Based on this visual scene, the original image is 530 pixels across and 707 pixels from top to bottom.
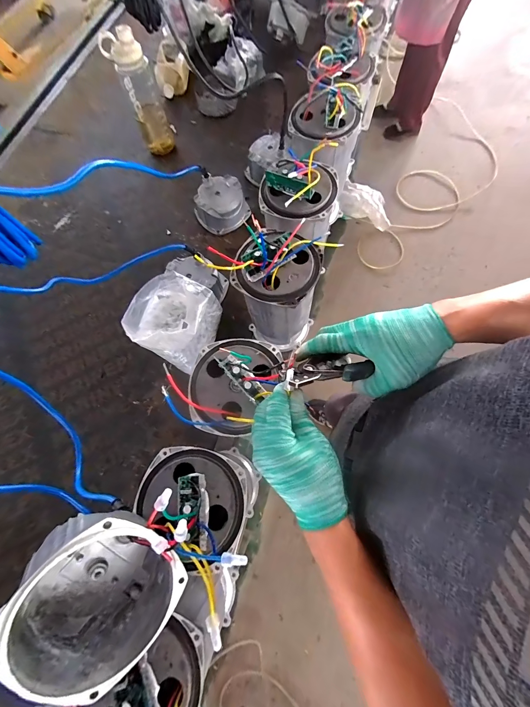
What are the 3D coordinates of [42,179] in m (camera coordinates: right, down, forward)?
(-0.688, -0.536, 0.889)

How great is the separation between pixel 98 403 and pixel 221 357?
403mm

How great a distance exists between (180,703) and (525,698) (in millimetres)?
326

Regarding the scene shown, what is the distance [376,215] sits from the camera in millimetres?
1601

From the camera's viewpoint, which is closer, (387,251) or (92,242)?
(92,242)

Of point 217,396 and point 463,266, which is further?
point 463,266

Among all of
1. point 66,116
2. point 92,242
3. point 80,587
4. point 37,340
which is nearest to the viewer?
point 80,587

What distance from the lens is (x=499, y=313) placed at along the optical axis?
303 millimetres

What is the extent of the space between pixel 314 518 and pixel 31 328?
2.550ft

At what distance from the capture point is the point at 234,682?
1119 mm

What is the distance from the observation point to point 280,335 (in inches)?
22.68

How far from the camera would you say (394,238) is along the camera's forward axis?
170.8 centimetres

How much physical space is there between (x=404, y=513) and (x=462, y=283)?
1.827 metres

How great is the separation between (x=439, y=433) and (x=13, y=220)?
0.522m

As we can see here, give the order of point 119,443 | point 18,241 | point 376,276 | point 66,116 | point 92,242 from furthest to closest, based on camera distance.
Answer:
point 376,276 → point 66,116 → point 92,242 → point 119,443 → point 18,241

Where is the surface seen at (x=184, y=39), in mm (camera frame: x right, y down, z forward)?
(-277, -1079, 991)

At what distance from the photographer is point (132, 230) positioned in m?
0.801

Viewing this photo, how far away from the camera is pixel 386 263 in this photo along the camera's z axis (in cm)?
165.1

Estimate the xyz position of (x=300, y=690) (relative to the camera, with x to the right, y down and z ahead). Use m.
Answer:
(0.137, 1.304, 1.113)

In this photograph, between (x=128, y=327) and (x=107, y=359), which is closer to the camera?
(x=128, y=327)

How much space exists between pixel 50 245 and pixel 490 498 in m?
1.022

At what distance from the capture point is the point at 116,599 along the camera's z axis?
31.9 centimetres

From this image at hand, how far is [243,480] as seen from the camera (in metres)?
0.357
